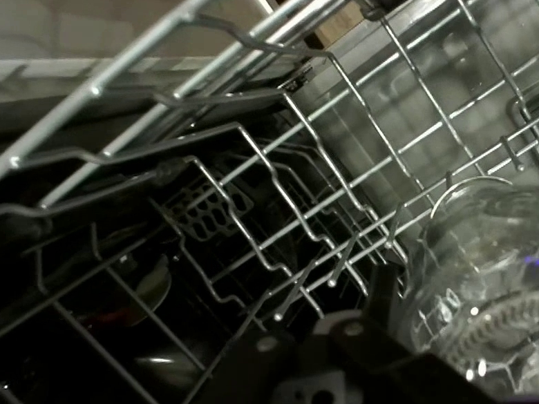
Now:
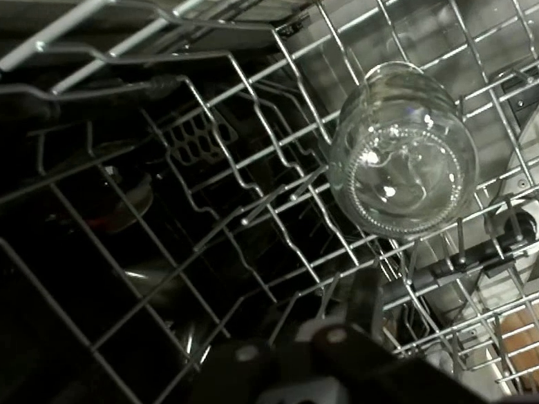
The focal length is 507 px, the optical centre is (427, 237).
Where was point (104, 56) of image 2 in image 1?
[97, 157]
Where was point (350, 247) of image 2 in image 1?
hidden
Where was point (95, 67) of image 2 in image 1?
[88, 171]
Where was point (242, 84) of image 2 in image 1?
[256, 156]
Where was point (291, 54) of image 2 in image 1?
[306, 116]
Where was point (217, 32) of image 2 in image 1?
[224, 104]
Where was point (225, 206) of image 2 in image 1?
[251, 296]
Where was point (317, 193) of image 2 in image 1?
[351, 264]
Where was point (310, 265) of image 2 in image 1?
hidden
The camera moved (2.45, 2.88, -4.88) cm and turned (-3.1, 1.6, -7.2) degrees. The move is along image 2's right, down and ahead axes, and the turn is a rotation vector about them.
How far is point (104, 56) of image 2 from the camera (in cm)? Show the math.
Same point in image 1: (97, 157)
Lens distortion: small
With the camera's turn undone = (97, 157) rotated by (3.1, -1.6, 7.2) degrees = (87, 84)
Shift in y = 84 - 56 = 28 px
Pixels from centre = 84 - 237 = -153 px
Depth = (focal length * move down - pixels from centre * move ahead) / shift = (507 * 2.88 - (-153) * (-4.88)) / 28 = (1460.16 - 746.64) / 28 = 713.52 / 28 = 25.5 cm
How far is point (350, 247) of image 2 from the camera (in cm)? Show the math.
Same point in image 1: hidden, so can't triangulate
Depth by eye: about 44.8 cm
